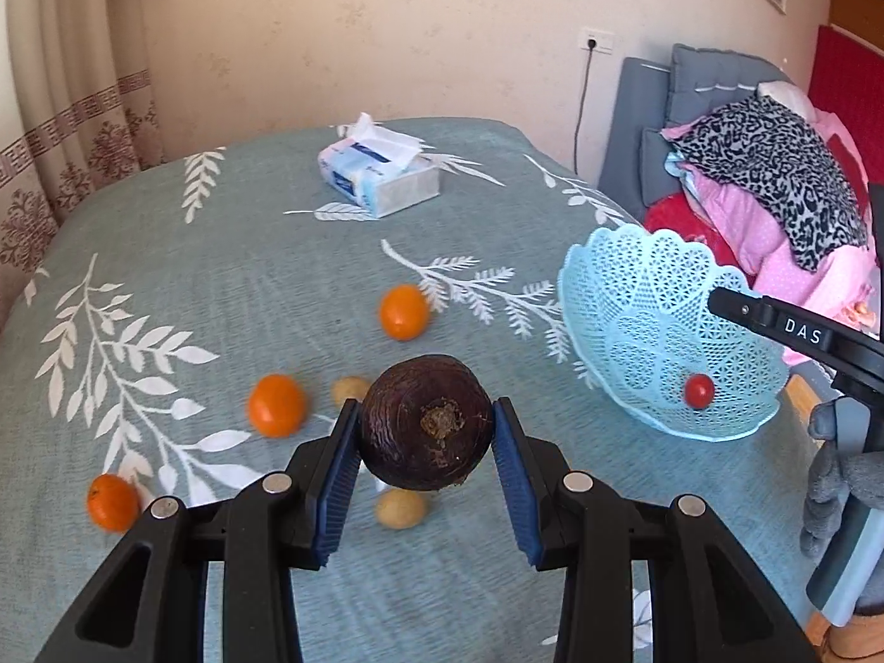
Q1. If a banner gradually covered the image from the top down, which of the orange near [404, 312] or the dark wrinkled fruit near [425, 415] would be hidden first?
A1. The orange.

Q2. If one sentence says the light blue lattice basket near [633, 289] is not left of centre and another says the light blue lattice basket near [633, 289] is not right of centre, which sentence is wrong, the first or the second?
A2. The second.

